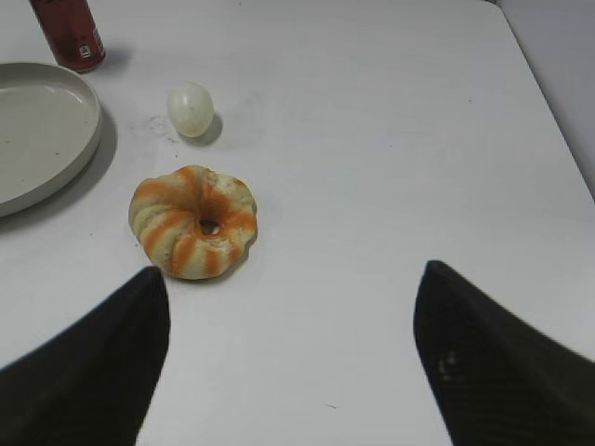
distance from camera to the surface at (429, 153):
18.6 in
sensor-to-egg near (191, 111) distance:
18.0 in
the surface at (334, 195) observed depth:
17.4 in
